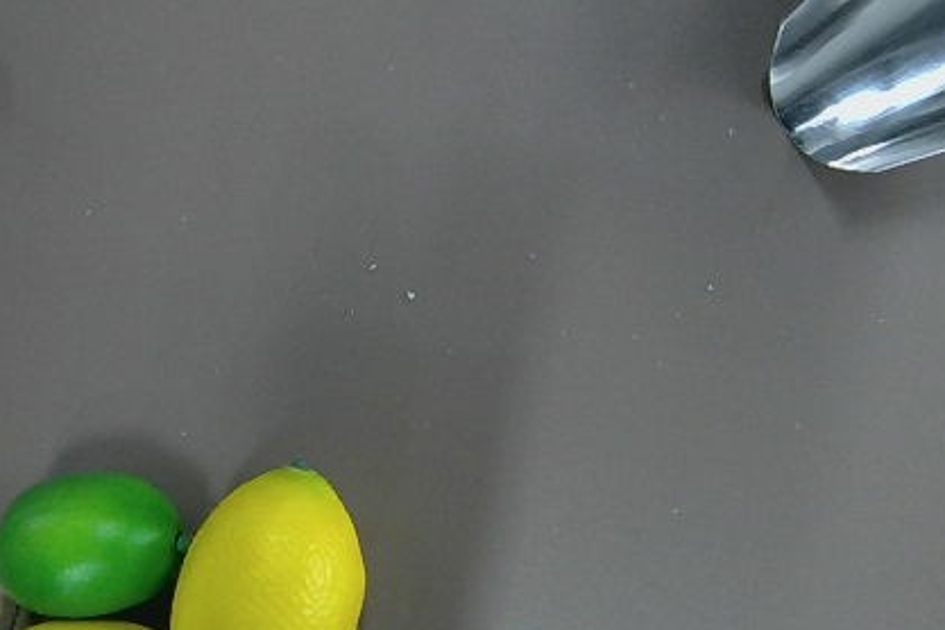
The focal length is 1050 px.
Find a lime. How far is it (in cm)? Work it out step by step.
Pixel: (89, 545)
Opposite edges: (89, 474), (89, 615)
Apparent span = 615 - 474 = 141 px
True span ≈ 5.0 cm
Distance from the camera = focal length × true span / apparent span = 1050 × 5.0 / 141 = 37.2 cm
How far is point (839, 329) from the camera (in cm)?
40.5
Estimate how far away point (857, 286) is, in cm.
40.6
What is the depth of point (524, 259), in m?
0.420
